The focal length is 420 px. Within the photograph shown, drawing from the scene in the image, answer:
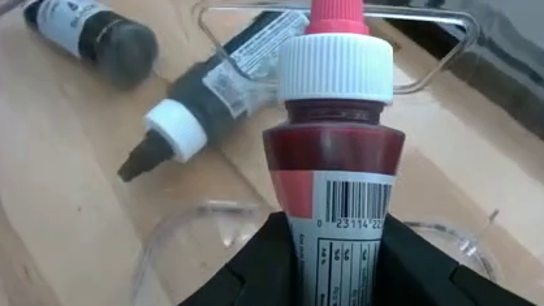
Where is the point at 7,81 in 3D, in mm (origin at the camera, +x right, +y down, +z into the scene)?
(-150, -41, 250)

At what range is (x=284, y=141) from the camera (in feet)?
0.291

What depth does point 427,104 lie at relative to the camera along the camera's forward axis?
219 millimetres

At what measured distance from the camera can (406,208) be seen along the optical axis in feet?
0.605

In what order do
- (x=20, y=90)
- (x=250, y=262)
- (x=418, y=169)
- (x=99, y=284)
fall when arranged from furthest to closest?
(x=20, y=90) > (x=418, y=169) > (x=99, y=284) > (x=250, y=262)

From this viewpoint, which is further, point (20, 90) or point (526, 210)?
point (20, 90)

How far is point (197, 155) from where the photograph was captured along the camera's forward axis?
0.210 meters

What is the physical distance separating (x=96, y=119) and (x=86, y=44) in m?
0.038

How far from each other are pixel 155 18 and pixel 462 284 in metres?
0.256

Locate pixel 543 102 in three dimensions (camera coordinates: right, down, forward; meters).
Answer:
(0.133, -0.025, 0.200)

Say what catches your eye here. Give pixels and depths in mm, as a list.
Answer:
- squeeze bottle (329, 214): 84 mm

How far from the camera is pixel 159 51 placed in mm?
256

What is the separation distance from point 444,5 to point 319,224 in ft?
0.669

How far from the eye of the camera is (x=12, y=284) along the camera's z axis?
17.8 centimetres

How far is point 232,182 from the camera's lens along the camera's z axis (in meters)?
0.198

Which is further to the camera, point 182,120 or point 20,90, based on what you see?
point 20,90

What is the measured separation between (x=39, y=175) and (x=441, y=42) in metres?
0.222

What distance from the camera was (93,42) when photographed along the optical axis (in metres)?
0.218
